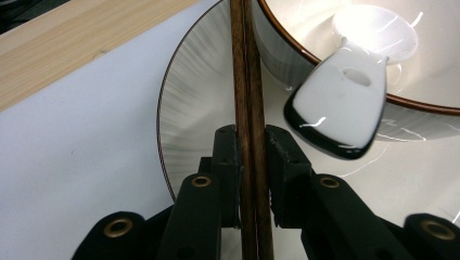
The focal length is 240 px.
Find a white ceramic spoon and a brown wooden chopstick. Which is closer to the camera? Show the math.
White ceramic spoon: pixel (334, 105), depth ≈ 4.5 cm
Brown wooden chopstick: pixel (256, 217), depth ≈ 8.3 cm
Depths: 4.5 < 8.3
Answer: white ceramic spoon
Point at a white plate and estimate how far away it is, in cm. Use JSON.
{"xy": [403, 178], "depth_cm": 12.0}
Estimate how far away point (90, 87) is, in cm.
15.3
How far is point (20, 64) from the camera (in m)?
0.185
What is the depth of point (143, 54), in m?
0.160
